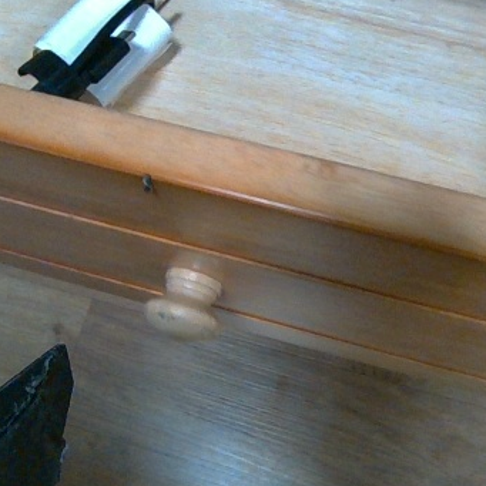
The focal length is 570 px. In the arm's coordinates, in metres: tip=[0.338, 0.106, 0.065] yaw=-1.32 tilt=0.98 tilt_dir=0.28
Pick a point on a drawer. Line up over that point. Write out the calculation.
Drawer: at (388, 204)
Where the gripper would land: (272, 478)
Error right in the picture ≈ 0.021 m
Error up in the picture ≈ 0.032 m
Picture right, in the arm's axes = (cos(yaw), sin(yaw)) = (cos(-1.32), sin(-1.32)) = (0.248, -0.969)
Picture up, in the arm's axes = (-sin(yaw), cos(yaw)) = (0.969, 0.248)
Move = error right × picture right + error up × picture up = 0.021 × (0.248, -0.969) + 0.032 × (0.969, 0.248) = (0.036, -0.012) m
Goal = tip + move = (0.338, 0.106) + (0.036, -0.012) = (0.374, 0.094) m
Distance to move = √(0.036² + (-0.012)²) = 0.038 m
Lined up already (within 0.02 m)? 0.038 ≥ 0.02, so no
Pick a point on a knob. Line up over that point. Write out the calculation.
Knob: at (183, 301)
Where the gripper would land: (272, 478)
Error right in the picture ≈ -0.028 m
Error up in the picture ≈ 0.031 m
Picture right, in the arm's axes = (cos(yaw), sin(yaw)) = (cos(-1.32), sin(-1.32)) = (0.248, -0.969)
Picture up, in the arm's axes = (-sin(yaw), cos(yaw)) = (0.969, 0.248)
Move = error right × picture right + error up × picture up = -0.028 × (0.248, -0.969) + 0.031 × (0.969, 0.248) = (0.023, 0.035) m
Goal = tip + move = (0.338, 0.106) + (0.023, 0.035) = (0.361, 0.141) m
Distance to move = √(0.023² + 0.035²) = 0.042 m
Lined up already (within 0.02 m)? 0.042 ≥ 0.02, so no
